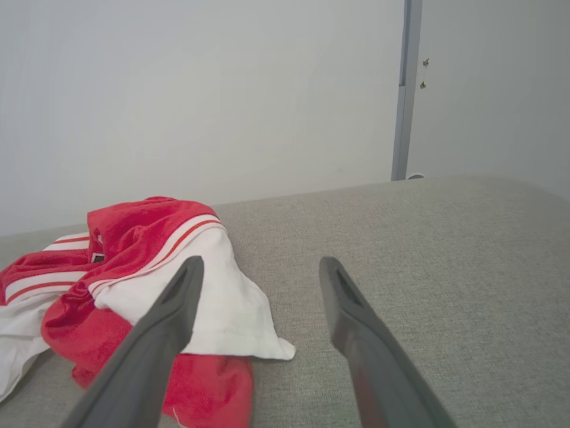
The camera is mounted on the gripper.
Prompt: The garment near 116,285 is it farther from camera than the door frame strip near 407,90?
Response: No.

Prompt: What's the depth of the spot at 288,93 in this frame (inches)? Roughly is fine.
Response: About 19 in.

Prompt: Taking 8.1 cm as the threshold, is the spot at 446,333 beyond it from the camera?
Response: Yes.

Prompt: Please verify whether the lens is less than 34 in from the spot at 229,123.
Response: Yes.

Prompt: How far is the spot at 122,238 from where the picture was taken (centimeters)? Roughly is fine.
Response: About 22 cm.

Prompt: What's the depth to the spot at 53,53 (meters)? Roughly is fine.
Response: About 0.40 m.

